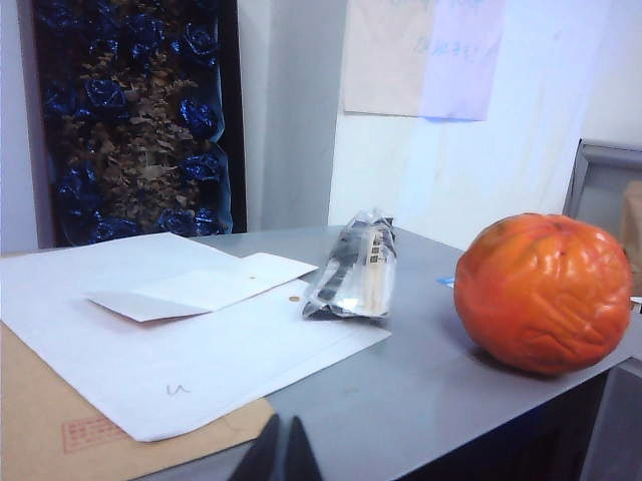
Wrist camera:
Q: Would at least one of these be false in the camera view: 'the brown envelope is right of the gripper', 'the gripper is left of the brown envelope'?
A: yes
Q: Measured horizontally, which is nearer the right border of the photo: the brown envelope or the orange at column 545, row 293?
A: the orange
